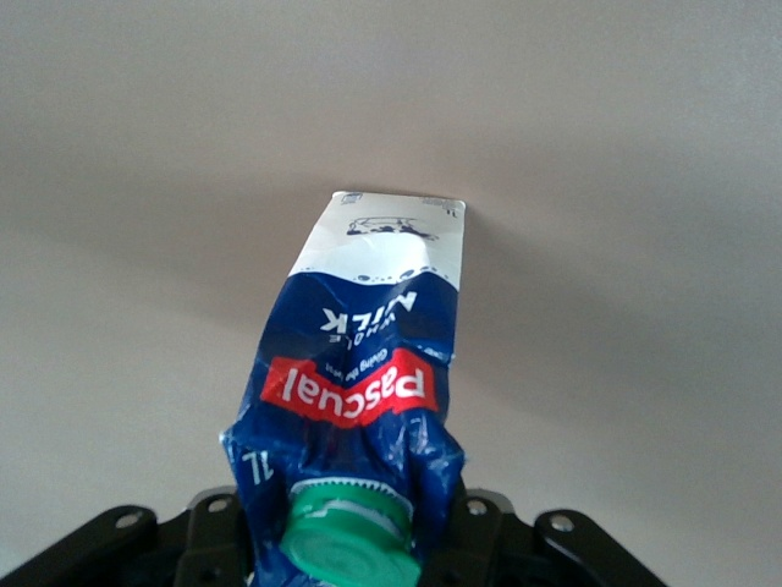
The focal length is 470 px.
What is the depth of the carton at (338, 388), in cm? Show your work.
Physical size ≈ 5.2 cm
Edge pixels: (246, 388), (449, 389)
Apparent size = √((449 - 246)² + (389 - 388)²) = 203 px
Depth = focal length × physical size / apparent size = 470 × 5.2 / 203 = 12.0 cm
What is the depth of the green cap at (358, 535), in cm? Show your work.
Physical size ≈ 2.9 cm
Edge pixels: (284, 535), (411, 535)
Apparent size = 411 - 284 = 127 px
Depth = focal length × physical size / apparent size = 470 × 2.9 / 127 = 10.7 cm
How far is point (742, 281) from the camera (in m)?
0.261
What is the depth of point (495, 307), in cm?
28.9
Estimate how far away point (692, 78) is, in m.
0.219
